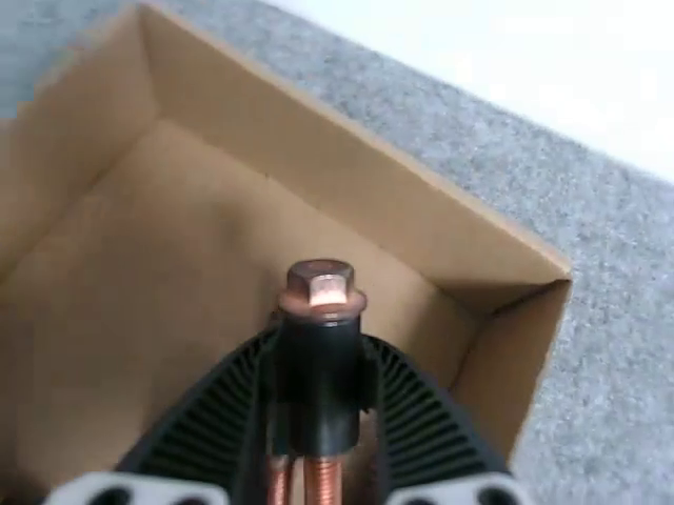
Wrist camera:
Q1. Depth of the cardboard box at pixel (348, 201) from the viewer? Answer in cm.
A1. 17.3 cm

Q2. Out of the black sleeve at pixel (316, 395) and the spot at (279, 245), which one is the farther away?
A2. The spot at (279, 245)

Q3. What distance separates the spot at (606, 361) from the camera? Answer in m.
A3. 0.196 m

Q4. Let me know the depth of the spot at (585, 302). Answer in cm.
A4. 20.5 cm

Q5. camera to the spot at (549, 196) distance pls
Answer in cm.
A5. 22.2 cm

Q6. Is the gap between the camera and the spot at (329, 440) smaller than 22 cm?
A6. Yes

